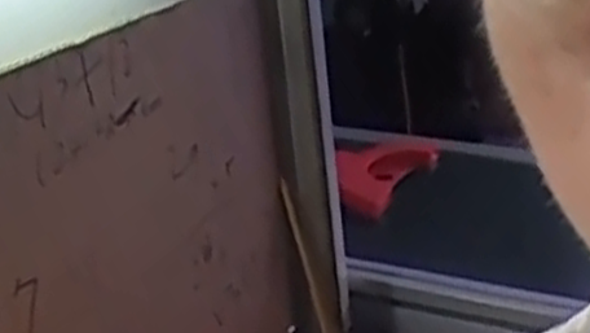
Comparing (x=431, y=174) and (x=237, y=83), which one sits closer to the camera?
(x=237, y=83)

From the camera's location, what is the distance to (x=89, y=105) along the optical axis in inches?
20.16

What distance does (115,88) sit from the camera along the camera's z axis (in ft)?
1.736

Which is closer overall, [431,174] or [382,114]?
[431,174]

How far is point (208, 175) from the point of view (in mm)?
643

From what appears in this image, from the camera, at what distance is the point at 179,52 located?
1.919 feet

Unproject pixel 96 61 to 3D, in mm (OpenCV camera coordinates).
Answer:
(-100, -53, 508)

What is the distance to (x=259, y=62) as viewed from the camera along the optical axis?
0.692 metres

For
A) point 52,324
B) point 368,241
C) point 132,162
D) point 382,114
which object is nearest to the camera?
point 52,324

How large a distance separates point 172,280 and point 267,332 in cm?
13.3

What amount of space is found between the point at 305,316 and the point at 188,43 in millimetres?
280

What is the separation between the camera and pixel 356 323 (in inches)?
35.75

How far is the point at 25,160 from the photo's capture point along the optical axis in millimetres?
467

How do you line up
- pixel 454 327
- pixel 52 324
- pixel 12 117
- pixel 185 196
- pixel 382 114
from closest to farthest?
pixel 12 117
pixel 52 324
pixel 185 196
pixel 454 327
pixel 382 114

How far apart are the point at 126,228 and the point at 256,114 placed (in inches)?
6.30

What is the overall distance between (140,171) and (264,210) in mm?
169

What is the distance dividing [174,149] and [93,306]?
10.7cm

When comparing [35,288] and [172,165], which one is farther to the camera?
[172,165]

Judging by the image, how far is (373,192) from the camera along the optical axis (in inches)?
45.01

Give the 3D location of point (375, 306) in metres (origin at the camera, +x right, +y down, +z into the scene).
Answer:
(0.073, 0.126, 0.912)

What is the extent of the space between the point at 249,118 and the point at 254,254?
0.099 metres

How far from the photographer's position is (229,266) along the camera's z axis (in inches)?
26.77

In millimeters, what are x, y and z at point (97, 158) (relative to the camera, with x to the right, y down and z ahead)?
(-104, -4, 528)
